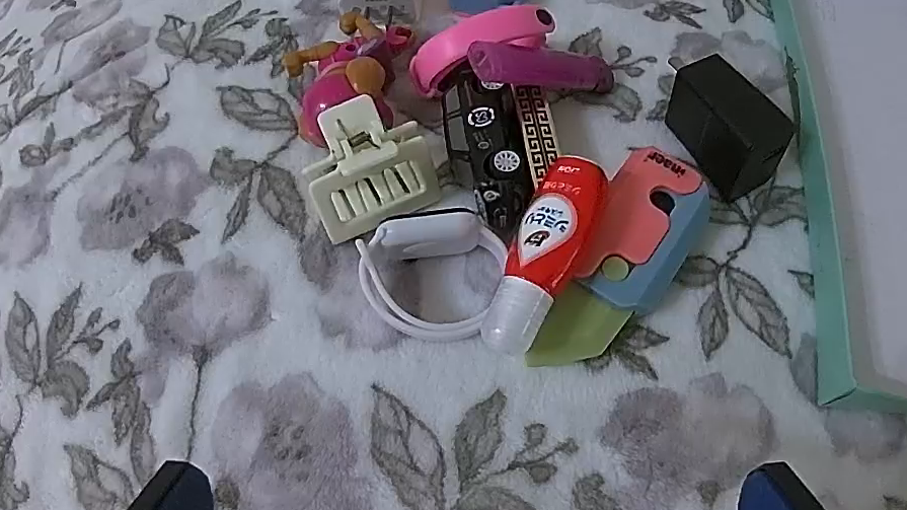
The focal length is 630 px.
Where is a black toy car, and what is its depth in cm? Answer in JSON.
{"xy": [482, 136], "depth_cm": 24.5}
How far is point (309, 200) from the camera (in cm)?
27.3
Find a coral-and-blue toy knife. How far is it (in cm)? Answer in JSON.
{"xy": [644, 223], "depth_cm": 23.8}
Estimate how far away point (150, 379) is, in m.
0.243
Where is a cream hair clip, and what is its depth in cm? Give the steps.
Pixel: (375, 179)
Edge pixels: (305, 191), (429, 133)
Apparent size = sqrt((429 - 305)^2 + (191 - 133)^2) = 137 px
True size ≈ 5.4 cm
Distance = focal length * true size / apparent size = 630 * 5.4 / 137 = 24.8 cm
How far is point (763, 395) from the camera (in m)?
0.227
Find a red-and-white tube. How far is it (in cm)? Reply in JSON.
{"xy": [541, 243], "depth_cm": 21.6}
